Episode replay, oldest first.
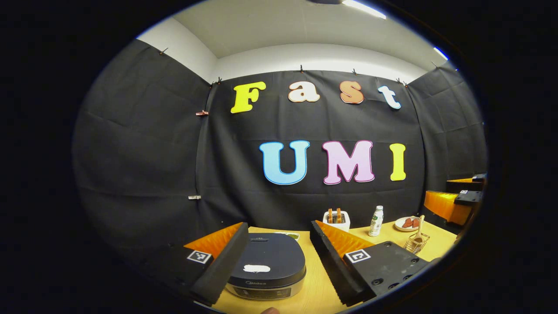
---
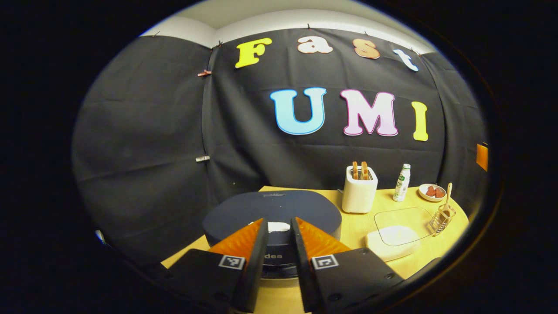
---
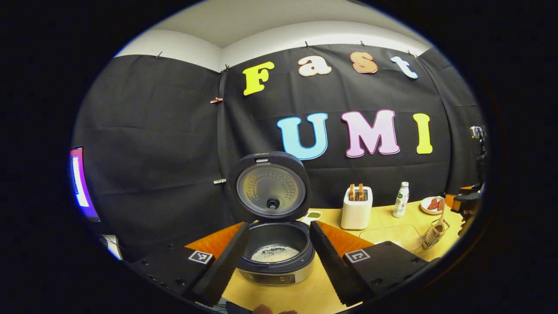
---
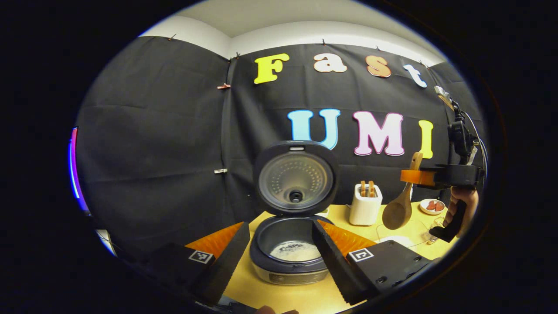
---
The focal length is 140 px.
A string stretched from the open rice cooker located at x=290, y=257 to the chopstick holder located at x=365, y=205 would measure 382 millimetres.
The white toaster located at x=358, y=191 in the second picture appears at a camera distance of 444 millimetres.
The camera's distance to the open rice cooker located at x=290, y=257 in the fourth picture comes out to 316 millimetres.
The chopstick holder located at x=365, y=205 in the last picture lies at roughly 473 millimetres from the camera.
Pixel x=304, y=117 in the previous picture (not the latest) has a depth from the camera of 840 millimetres.
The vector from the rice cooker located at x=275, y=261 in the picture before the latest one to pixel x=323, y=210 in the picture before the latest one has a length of 594 millimetres.
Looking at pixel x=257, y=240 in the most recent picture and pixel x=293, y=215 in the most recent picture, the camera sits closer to pixel x=257, y=240 in the most recent picture.
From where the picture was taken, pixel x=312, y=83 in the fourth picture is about 781 millimetres away.
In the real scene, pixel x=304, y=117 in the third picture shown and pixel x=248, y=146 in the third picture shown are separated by 461 millimetres, point to point.
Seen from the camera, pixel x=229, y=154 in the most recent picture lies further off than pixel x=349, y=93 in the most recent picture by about 282 millimetres.
